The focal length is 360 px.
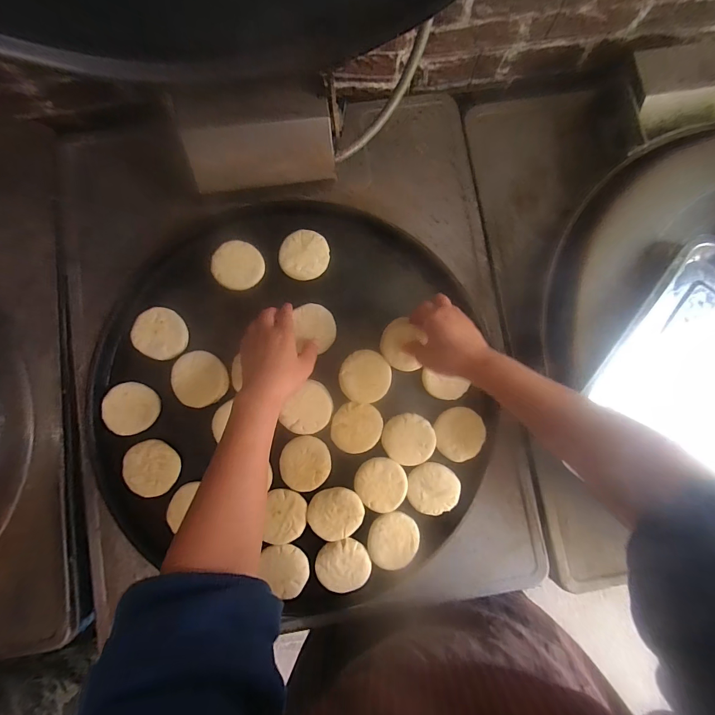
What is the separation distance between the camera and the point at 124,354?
491 mm

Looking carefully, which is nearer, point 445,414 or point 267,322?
point 267,322

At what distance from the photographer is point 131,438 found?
18.70 inches

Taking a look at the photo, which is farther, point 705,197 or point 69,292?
point 69,292

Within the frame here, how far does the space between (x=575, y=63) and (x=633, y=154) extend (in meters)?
0.218

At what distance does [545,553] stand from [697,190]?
524 millimetres

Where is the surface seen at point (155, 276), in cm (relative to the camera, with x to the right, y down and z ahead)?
(-28.9, -11.6, 51.7)

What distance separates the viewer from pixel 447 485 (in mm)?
484

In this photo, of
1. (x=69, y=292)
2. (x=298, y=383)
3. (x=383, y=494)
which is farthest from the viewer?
(x=69, y=292)

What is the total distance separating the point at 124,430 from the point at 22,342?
0.206 meters

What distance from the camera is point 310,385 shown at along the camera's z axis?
475mm

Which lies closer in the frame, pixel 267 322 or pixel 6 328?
pixel 267 322

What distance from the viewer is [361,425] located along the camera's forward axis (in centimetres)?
48.7

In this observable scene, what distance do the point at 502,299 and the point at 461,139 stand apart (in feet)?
0.868

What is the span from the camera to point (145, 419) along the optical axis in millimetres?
481

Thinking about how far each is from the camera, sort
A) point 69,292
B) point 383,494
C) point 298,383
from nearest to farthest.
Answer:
point 298,383
point 383,494
point 69,292

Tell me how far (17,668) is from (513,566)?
76.7cm

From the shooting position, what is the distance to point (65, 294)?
1.775 feet

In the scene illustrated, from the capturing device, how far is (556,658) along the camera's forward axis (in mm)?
424

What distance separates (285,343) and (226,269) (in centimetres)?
15.8

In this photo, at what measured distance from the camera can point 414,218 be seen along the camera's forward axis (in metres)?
0.564

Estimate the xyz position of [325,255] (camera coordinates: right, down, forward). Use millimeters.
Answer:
(-45, -144, 511)

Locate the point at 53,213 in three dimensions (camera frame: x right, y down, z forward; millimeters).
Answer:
(-460, -218, 548)
